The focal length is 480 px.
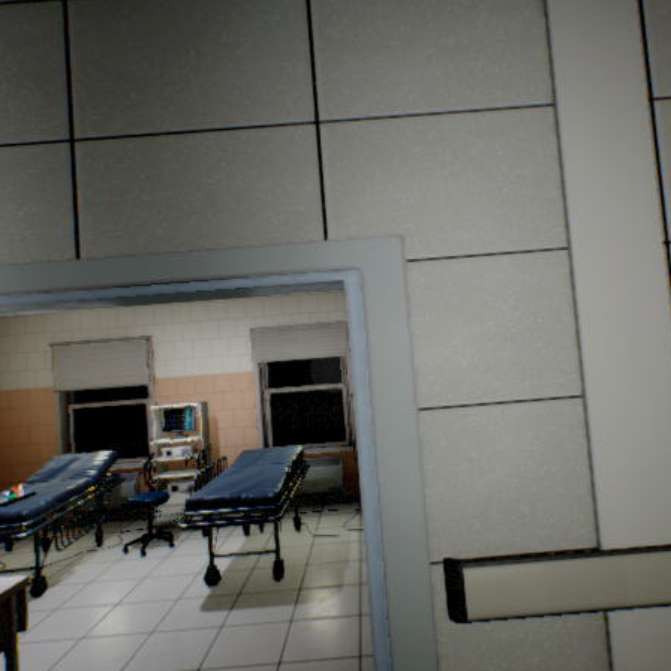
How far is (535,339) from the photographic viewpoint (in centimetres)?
153

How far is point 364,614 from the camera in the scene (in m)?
3.41

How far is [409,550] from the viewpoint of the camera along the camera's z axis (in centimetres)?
148

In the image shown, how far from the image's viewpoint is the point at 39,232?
64.8 inches

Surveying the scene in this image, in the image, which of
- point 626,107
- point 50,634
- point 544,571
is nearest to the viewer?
point 544,571

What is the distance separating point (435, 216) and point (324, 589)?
3.41 meters

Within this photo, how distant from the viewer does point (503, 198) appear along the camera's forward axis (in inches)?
61.8

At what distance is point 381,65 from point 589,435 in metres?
1.40

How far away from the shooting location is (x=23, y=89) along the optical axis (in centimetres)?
169

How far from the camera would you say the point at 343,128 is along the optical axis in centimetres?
162

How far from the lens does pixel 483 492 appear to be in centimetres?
151

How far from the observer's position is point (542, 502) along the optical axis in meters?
1.49

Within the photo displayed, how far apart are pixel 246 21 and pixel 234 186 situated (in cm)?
57

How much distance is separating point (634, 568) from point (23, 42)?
2.61 meters

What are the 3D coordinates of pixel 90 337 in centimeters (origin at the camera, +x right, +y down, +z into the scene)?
(-332, 4, 677)

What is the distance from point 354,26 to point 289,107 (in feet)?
1.16

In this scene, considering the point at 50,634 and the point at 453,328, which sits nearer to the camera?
the point at 453,328

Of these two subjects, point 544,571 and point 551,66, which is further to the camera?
point 551,66

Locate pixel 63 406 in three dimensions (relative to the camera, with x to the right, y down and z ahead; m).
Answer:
(-3.68, 0.98, 6.76)

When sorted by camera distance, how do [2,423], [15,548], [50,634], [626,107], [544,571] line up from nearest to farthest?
1. [544,571]
2. [626,107]
3. [50,634]
4. [15,548]
5. [2,423]

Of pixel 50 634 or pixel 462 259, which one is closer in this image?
pixel 462 259

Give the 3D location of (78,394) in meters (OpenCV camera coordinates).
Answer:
(-3.55, 0.83, 6.90)

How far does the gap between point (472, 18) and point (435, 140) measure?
44 centimetres
